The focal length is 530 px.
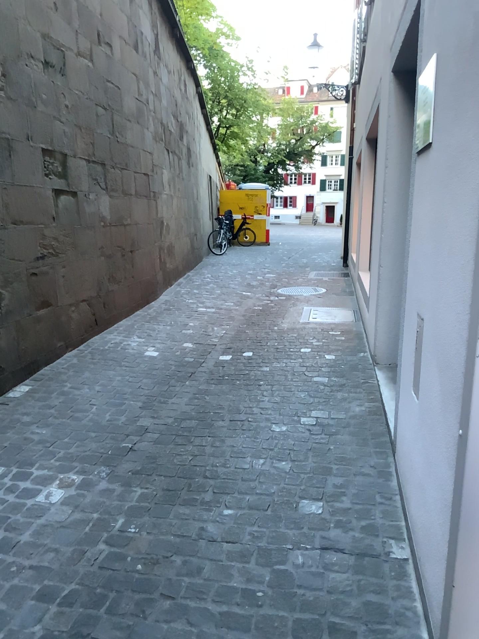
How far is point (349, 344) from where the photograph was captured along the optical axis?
4586 mm

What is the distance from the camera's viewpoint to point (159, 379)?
12.6ft

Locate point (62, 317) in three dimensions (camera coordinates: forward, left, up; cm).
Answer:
(437, 145, -4)

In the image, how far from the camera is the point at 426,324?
1730 millimetres

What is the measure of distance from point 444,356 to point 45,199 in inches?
135

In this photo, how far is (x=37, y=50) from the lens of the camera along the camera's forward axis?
407 centimetres

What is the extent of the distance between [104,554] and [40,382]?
2054 mm

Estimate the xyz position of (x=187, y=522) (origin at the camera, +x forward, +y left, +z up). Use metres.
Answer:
(2.17, 0.21, -0.85)

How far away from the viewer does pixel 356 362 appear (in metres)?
4.12

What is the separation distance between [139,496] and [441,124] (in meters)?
1.89

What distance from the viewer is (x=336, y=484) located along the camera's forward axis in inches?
94.2

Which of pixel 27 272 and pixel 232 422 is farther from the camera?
pixel 27 272

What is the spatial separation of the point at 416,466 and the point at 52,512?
150 centimetres

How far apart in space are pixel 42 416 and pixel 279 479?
1.56m

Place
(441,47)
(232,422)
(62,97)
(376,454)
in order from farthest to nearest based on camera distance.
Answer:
(62,97) > (232,422) > (376,454) > (441,47)

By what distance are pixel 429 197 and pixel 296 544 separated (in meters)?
1.33

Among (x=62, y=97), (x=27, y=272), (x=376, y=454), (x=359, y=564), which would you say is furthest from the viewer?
(x=62, y=97)

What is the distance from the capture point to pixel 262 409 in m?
3.29

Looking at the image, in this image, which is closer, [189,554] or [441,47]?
[441,47]

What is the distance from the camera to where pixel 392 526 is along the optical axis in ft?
6.80

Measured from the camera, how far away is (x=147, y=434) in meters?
2.98

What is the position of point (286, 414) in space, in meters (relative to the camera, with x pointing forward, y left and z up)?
(3.19, -0.29, -0.61)

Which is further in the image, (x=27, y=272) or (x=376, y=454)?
(x=27, y=272)
